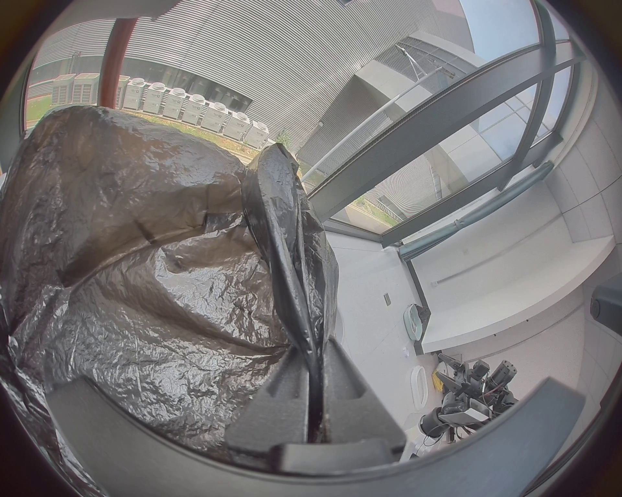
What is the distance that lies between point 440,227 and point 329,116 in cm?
260.7

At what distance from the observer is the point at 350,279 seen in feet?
3.869

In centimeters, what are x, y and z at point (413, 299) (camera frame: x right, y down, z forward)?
(150.2, 73.2, 217.0)

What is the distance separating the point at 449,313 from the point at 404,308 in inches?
36.42

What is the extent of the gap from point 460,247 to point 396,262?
111.1 cm

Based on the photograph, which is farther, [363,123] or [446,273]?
[446,273]

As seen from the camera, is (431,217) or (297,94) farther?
(431,217)

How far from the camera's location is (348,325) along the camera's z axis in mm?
951

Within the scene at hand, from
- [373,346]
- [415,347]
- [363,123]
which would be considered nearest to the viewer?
[363,123]

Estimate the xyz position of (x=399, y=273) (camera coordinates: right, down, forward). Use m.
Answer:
(1.192, 0.335, 2.094)

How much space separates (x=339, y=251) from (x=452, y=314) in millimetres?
2054

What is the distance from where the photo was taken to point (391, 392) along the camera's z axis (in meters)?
0.957

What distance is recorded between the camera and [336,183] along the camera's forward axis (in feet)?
2.453

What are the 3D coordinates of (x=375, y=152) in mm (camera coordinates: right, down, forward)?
(270, -402, 618)

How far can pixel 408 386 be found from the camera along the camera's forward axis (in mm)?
1163

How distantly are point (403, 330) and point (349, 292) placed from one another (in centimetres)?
96.7

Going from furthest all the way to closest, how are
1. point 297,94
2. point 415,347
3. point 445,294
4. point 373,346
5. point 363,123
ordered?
point 445,294 > point 415,347 > point 373,346 > point 363,123 > point 297,94

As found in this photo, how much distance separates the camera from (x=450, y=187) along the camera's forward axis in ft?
4.281

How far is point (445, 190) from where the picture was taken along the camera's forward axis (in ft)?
4.411

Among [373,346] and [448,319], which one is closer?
[373,346]

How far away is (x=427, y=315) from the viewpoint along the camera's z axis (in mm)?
1750

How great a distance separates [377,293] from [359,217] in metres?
0.680

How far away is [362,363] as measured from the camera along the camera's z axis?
2.902 feet
